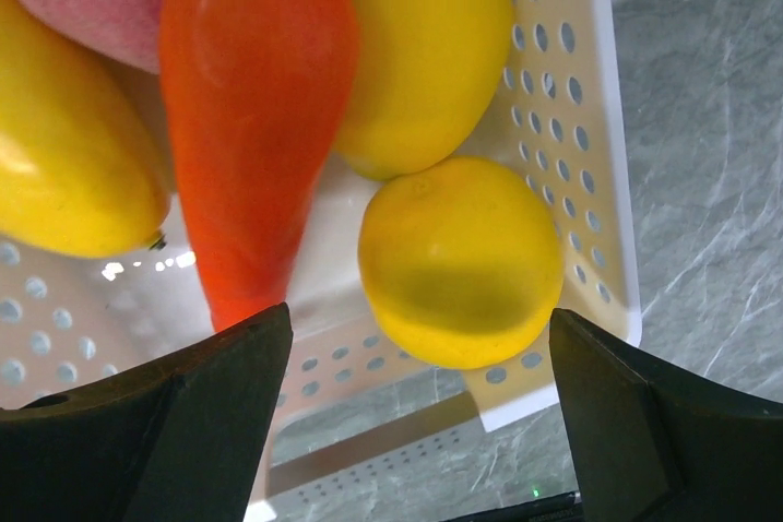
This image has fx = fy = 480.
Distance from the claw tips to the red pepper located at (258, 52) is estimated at 8.5cm.
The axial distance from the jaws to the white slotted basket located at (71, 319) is 1.8cm.
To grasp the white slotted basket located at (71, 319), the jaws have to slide left.
